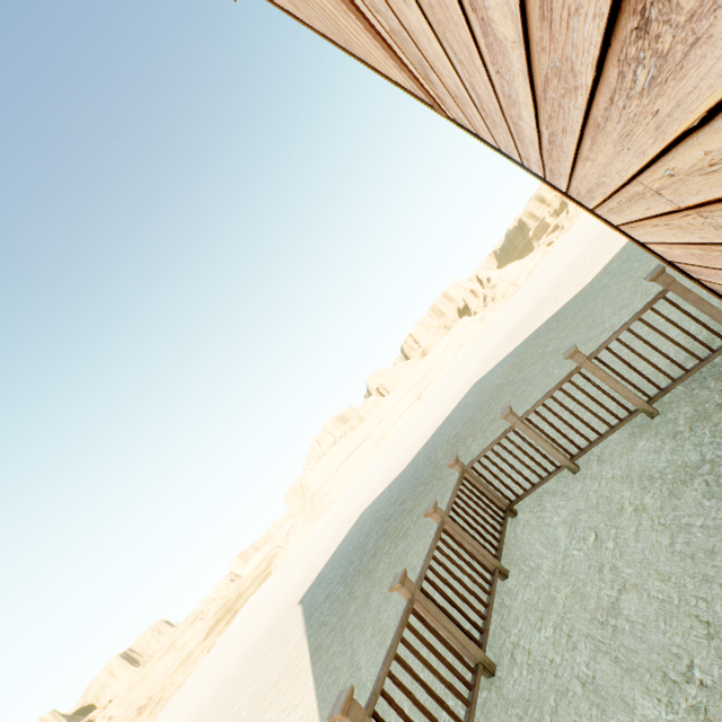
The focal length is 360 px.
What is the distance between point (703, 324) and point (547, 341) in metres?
8.65

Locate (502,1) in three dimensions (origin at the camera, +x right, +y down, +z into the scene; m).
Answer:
(0.39, -0.99, 1.00)

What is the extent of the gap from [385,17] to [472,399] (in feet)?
52.4

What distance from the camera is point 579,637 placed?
2.51 m

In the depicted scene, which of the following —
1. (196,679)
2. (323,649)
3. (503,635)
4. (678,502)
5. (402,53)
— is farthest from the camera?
(196,679)

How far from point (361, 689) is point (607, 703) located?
3845 millimetres

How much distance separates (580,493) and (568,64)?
3894 millimetres

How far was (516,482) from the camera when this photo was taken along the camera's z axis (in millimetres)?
4512

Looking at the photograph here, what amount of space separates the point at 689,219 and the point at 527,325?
19.6m

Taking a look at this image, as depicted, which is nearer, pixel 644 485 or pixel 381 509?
pixel 644 485

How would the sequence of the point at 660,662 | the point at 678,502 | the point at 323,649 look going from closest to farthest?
1. the point at 660,662
2. the point at 678,502
3. the point at 323,649

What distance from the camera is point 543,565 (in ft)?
11.2

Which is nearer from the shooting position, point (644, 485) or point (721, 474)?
point (721, 474)

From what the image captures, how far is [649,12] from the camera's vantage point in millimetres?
693

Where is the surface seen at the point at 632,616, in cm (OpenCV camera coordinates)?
(172, 162, 229)

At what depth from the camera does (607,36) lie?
33.2 inches

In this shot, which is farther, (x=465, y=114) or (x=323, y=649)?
(x=323, y=649)

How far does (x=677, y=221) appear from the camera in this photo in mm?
1915

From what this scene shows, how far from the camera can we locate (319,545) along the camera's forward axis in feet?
106

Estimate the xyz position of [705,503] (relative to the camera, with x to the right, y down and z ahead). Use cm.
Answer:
(233, 96, 244)

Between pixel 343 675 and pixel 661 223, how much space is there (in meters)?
6.98

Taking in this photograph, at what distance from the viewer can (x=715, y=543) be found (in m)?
2.18

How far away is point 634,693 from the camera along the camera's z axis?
1958mm
